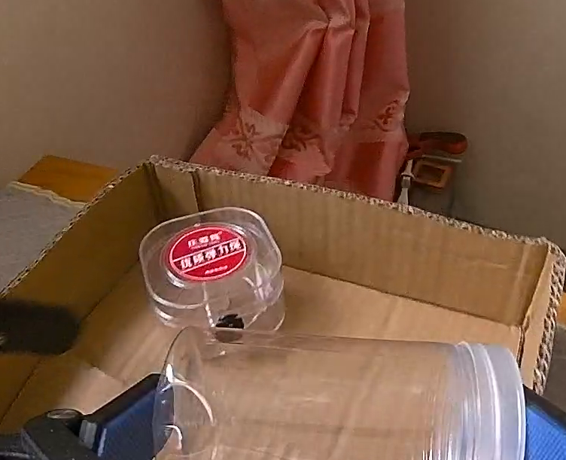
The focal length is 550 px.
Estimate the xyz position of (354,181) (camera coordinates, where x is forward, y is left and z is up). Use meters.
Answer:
(0.817, -0.103, 0.072)

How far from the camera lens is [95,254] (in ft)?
1.028

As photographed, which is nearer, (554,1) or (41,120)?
(41,120)

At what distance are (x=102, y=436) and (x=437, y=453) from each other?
6.8 centimetres

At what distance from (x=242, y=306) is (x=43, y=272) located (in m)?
0.108

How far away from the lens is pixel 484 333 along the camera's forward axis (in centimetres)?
29.0

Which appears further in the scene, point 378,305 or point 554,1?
point 554,1

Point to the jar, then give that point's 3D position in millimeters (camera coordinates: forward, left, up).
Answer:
(342, 429), at (111, -12, -41)

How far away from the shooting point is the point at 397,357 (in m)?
0.121

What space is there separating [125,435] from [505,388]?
0.081 metres

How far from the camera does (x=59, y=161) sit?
18.65 inches

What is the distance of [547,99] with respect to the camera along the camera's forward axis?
2.797 ft

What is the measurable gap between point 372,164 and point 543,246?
565 mm

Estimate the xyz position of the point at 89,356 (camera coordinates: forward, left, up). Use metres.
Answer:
(0.296, 0.109, -0.069)

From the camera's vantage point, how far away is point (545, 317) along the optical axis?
0.725ft

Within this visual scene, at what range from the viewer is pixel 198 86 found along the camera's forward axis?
0.767 metres

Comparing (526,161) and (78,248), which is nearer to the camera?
(78,248)

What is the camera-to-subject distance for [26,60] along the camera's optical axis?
0.495 meters
